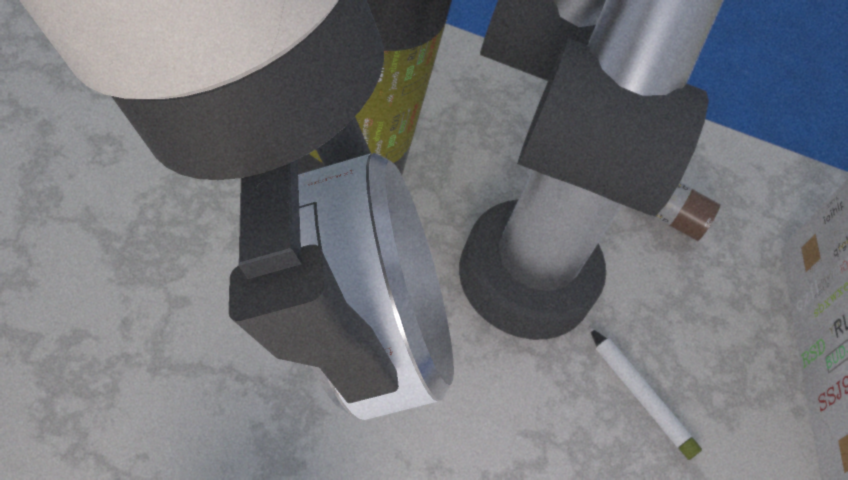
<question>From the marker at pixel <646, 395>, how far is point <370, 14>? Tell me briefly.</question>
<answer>It comes to 17.2 inches.</answer>
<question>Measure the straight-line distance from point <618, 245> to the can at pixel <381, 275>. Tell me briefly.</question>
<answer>Around 17.6 inches.</answer>
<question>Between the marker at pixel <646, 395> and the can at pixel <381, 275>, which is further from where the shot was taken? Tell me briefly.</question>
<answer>The marker.</answer>
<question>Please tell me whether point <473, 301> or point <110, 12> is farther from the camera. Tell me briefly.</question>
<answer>Point <473, 301> is farther.</answer>
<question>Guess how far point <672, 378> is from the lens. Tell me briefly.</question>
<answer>It's 24.4 inches away.</answer>
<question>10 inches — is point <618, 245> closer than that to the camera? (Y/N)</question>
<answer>N.</answer>
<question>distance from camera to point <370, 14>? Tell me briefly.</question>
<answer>The camera is 8.7 inches from point <370, 14>.</answer>
